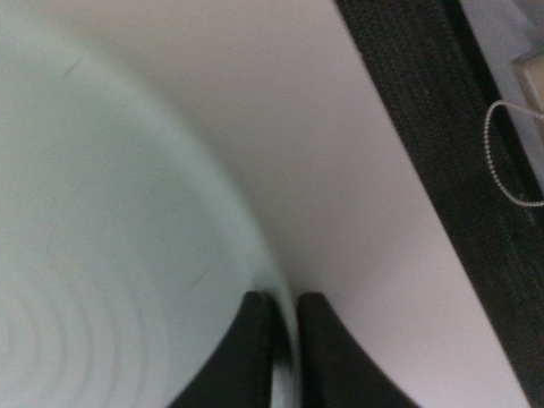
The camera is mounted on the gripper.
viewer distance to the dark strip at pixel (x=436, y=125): 752 mm
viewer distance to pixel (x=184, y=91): 121 mm
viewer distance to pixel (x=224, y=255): 127 mm
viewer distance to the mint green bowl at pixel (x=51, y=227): 121 mm
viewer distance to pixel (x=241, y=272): 128 mm
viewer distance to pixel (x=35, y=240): 121 mm
